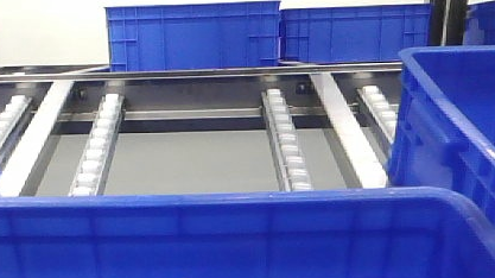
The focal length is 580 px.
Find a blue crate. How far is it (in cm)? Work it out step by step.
Location: (190, 36)
Endpoints: (109, 40), (278, 33)
Size in the image = sqrt((278 - 109)^2 + (40 - 33)^2) = 169 px
Physical size: about 42.2 cm
Distance = focal length * physical size / size in the image = 580 * 42.2 / 169 = 144.8 cm
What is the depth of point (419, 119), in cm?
64.0
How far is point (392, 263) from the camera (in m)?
0.473
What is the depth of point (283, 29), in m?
1.798
